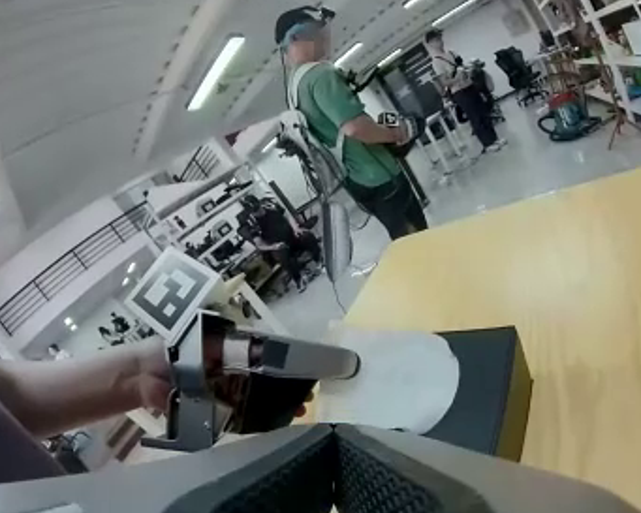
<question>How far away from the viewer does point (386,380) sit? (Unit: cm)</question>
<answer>20.6</answer>
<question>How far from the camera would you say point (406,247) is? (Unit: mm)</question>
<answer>579</answer>
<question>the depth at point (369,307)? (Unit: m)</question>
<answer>0.474</answer>
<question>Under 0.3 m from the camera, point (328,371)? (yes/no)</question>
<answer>Yes</answer>
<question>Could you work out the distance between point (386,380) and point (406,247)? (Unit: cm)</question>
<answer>41.2</answer>
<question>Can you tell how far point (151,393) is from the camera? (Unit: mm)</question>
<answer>197</answer>
